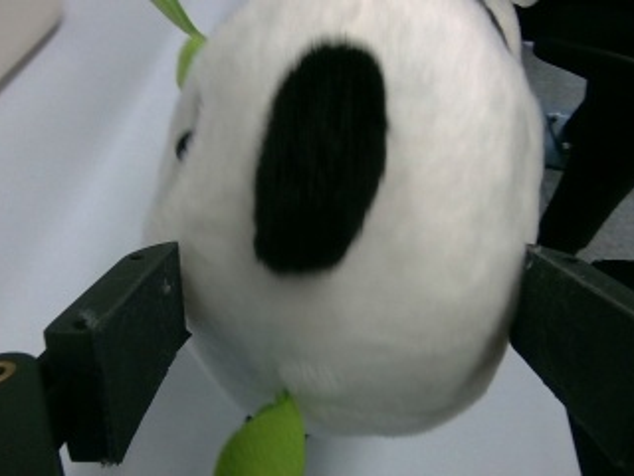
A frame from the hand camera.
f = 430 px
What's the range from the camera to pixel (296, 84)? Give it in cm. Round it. 8 centimeters.
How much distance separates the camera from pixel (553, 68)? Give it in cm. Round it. 152 centimeters.
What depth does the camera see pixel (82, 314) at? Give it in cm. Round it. 7 centimeters.
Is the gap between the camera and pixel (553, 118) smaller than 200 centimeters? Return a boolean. True
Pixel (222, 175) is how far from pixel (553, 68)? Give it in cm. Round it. 177 centimeters.
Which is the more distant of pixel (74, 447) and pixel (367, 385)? Pixel (367, 385).
